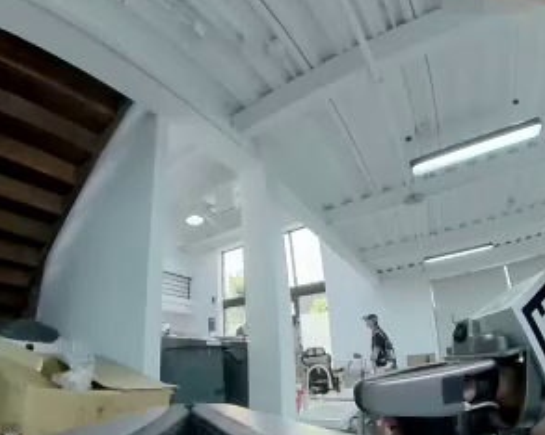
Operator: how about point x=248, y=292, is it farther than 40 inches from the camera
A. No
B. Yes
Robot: B
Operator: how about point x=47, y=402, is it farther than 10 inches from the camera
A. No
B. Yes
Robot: B
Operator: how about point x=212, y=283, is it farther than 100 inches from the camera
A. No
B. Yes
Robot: B
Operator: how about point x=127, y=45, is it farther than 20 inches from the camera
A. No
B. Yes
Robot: B
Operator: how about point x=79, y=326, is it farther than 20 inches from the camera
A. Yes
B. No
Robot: A
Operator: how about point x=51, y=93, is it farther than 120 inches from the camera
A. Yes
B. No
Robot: B
